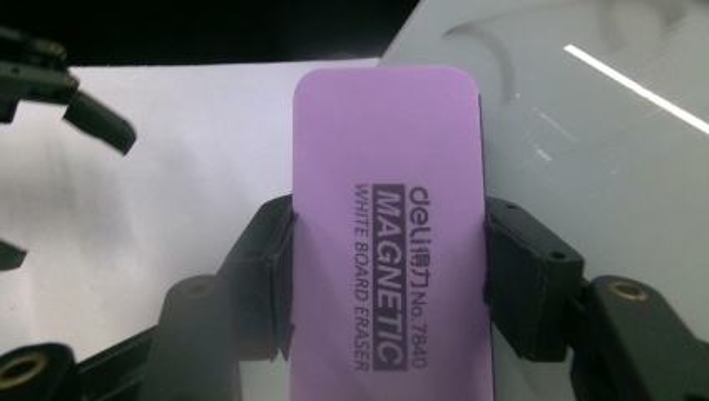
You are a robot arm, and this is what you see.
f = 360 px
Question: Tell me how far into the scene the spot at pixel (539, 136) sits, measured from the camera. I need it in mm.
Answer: It's 103 mm away.

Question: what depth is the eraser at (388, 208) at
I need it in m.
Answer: Around 0.082 m.

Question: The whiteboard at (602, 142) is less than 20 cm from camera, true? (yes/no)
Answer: yes

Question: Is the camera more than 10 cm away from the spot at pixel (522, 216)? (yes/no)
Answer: no

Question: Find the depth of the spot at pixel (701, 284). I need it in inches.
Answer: The depth is 3.1 in.

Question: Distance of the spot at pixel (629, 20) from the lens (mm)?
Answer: Around 90 mm.

